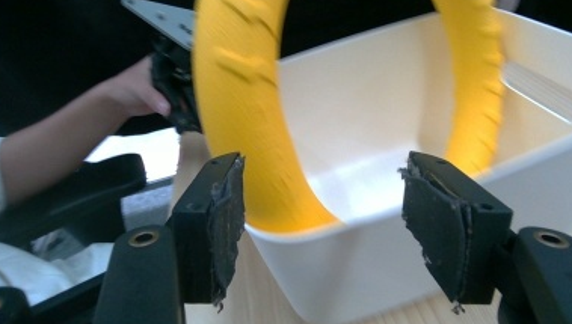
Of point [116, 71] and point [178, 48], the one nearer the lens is point [178, 48].
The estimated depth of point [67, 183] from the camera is 499 millimeters.
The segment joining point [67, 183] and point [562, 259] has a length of 581 millimeters.
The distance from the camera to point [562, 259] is 57 millimeters.
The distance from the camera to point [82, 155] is 461 millimeters.
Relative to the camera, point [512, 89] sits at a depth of 267 millimeters.
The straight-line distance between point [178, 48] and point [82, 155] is 245 millimeters.
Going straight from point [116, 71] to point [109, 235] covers 816 millimeters.
